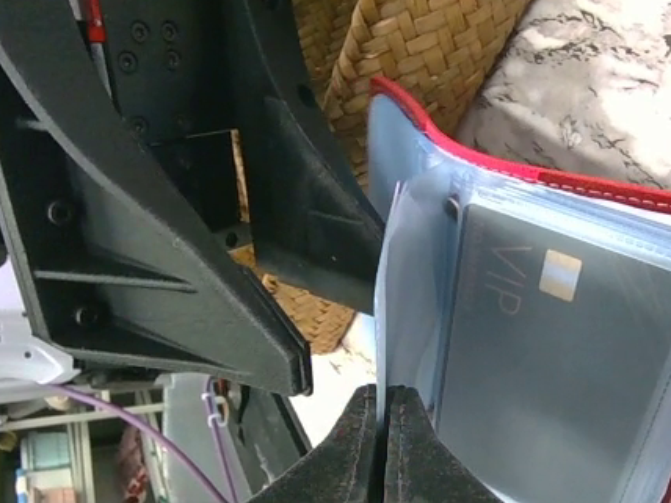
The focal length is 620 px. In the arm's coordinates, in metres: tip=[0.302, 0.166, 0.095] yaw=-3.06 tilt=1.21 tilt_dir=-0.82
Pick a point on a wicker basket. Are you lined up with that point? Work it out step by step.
Wicker basket: at (420, 13)
Where the gripper would land if it went straight down: (482, 389)
Error right in the picture: about -0.041 m
Error up in the picture: about 0.116 m
Picture right, in the arm's axes = (cos(yaw), sin(yaw)) = (cos(-3.06), sin(-3.06)) = (-0.997, -0.082)
Picture up, in the arm's axes = (-sin(yaw), cos(yaw)) = (0.082, -0.997)
Move = error right * picture right + error up * picture up = -0.041 * (-0.997, -0.082) + 0.116 * (0.082, -0.997) = (0.050, -0.112) m
New position = tip + move = (0.302, 0.166) + (0.050, -0.112) = (0.352, 0.054) m
Length of the move = sqrt(0.050^2 + (-0.112)^2) = 0.123 m
Lined up (within 0.02 m)? 0.123 >= 0.02, so no
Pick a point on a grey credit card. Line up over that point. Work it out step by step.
Grey credit card: at (566, 326)
Where the gripper would land if it went straight down: (482, 389)
Error right in the picture: about 0.026 m
Error up in the picture: about 0.017 m
Picture right, in the arm's axes = (cos(yaw), sin(yaw)) = (cos(-3.06), sin(-3.06)) = (-0.997, -0.082)
Picture up, in the arm's axes = (-sin(yaw), cos(yaw)) = (0.082, -0.997)
Move = error right * picture right + error up * picture up = 0.026 * (-0.997, -0.082) + 0.017 * (0.082, -0.997) = (-0.025, -0.019) m
New position = tip + move = (0.302, 0.166) + (-0.025, -0.019) = (0.277, 0.147) m
Length of the move = sqrt((-0.025)^2 + (-0.019)^2) = 0.031 m
Already lined up (within 0.02 m)? 0.031 >= 0.02, so no
